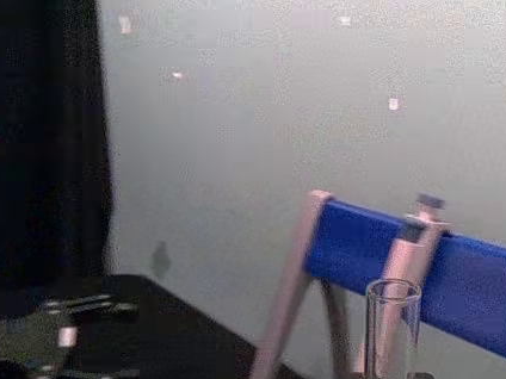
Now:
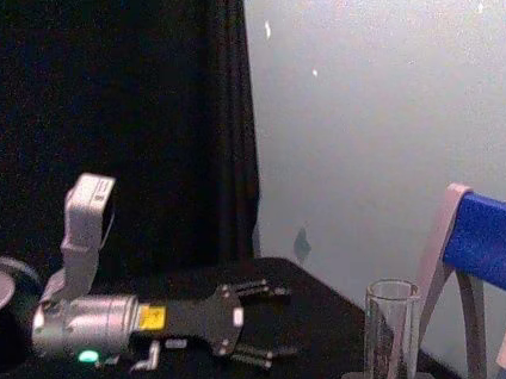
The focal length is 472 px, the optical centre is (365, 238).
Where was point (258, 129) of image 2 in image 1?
[114, 134]
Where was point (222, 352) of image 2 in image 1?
out of view
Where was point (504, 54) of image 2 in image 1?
[369, 67]
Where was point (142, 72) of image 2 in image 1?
out of view
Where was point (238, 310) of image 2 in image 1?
[66, 329]
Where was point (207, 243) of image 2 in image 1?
[45, 260]
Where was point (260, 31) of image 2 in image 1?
[120, 28]
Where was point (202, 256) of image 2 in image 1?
[38, 275]
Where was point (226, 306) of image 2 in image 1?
[50, 326]
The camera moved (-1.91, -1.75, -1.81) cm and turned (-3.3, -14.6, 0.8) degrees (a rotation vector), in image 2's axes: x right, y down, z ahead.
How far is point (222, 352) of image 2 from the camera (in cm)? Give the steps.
Same point in image 1: out of view, so can't triangulate
Depth ≈ 42.5 cm
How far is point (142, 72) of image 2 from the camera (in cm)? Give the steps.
Same point in image 1: out of view, so can't triangulate
Depth ≈ 89.1 cm
